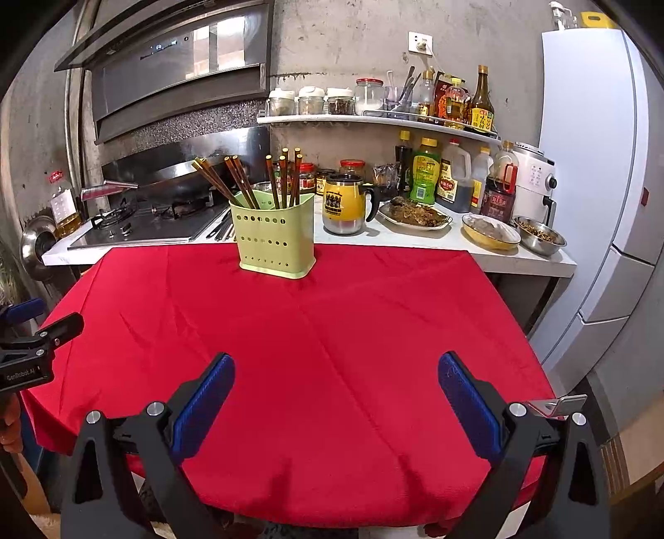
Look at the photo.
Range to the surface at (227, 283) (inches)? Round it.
Approx. 17 in.

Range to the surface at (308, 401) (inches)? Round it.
Approx. 10 in.

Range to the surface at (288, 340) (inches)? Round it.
Approx. 13 in.

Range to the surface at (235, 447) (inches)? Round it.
Approx. 8 in.

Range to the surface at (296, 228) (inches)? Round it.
Approx. 16 in.

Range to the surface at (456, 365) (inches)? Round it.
Approx. 4 in.

